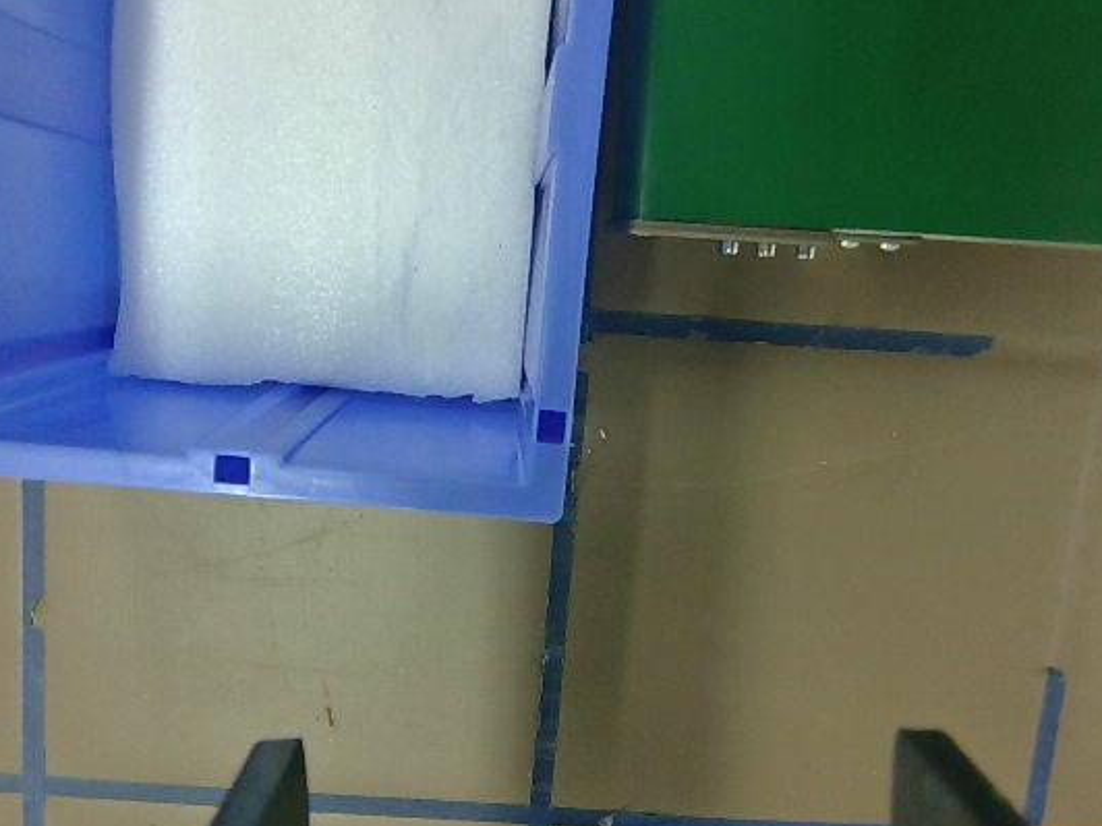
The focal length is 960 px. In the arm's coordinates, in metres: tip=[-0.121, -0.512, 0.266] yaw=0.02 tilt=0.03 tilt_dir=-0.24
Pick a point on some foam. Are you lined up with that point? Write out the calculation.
Foam: at (330, 77)
Where the gripper would land: (534, 468)
Offset right in the image ≈ -0.078 m
Offset up in the image ≈ 0.164 m
Image right, in the arm's axes = (cos(yaw), sin(yaw)) = (cos(0.02), sin(0.02)) = (1.000, 0.020)
Image up, in the arm's axes = (-sin(yaw), cos(yaw)) = (-0.020, 1.000)
Move = offset right * image right + offset up * image up = -0.078 * (1.000, 0.020) + 0.164 * (-0.020, 1.000) = (-0.081, 0.162) m
Goal = tip + move = (-0.121, -0.512) + (-0.081, 0.162) = (-0.202, -0.350) m
Distance to move = sqrt((-0.081)^2 + 0.162^2) = 0.181 m
Lined up (within 0.02 m)? 0.181 >= 0.02, so no
